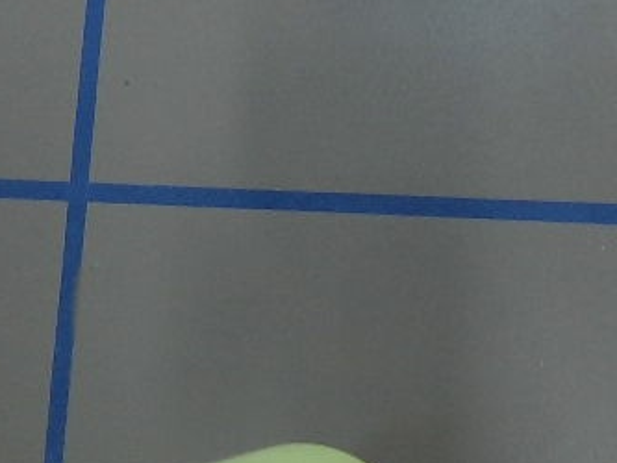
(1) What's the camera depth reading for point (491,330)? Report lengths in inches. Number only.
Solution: 15.5
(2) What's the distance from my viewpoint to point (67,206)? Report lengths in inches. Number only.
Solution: 17.1
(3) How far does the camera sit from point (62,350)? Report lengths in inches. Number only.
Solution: 17.0
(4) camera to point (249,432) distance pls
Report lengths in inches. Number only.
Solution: 16.3
